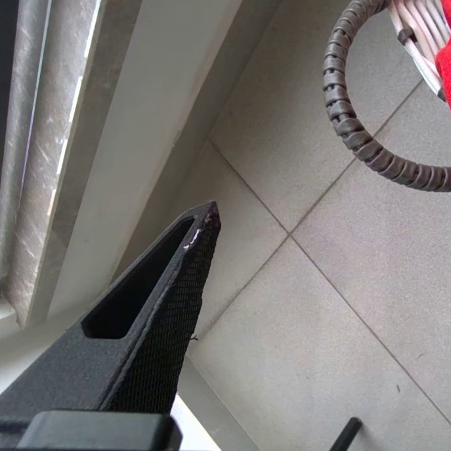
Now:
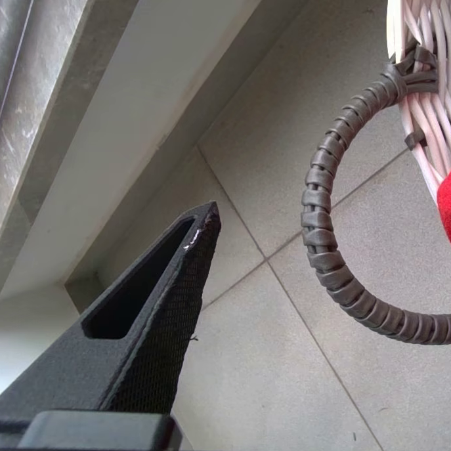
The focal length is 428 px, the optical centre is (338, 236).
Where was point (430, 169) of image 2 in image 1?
[422, 59]
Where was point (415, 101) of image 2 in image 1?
[401, 4]
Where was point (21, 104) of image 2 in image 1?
[51, 113]
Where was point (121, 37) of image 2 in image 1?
[132, 34]
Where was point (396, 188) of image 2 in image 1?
[400, 139]
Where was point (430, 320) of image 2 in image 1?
[441, 168]
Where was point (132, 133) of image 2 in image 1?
[150, 130]
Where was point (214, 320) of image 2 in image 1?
[249, 303]
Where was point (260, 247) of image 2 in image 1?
[282, 223]
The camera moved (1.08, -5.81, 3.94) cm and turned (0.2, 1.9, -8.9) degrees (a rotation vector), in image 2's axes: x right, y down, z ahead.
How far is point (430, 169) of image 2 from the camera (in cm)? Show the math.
Match in image 1: (422, 59)
Lens distortion: small
With the camera's turn undone = (422, 59) rotated by (-0.2, -1.9, 8.9) degrees = (433, 76)
Shift in y = 76 - 169 = -93 px
Pixels from centre = 76 - 236 = -160 px
Depth = (focal length * move down - pixels from centre * move ahead) / shift = (428 * (-5.81) - (-160) * 3.94) / (-93) = (-2486.68 - (-630.4)) / (-93) = -1856.28 / (-93) = 20.0 cm
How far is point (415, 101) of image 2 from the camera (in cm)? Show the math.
Match in image 1: (401, 4)
Lens distortion: small
With the camera's turn undone = (401, 4) rotated by (-0.2, -1.9, 8.9) degrees = (421, 19)
Shift in y = 19 - 101 = -82 px
Pixels from centre = 19 - 236 = -217 px
Depth = (focal length * move down - pixels from centre * move ahead) / shift = (428 * (-5.81) - (-217) * 3.94) / (-82) = (-2486.68 - (-854.98)) / (-82) = -1631.7 / (-82) = 19.9 cm
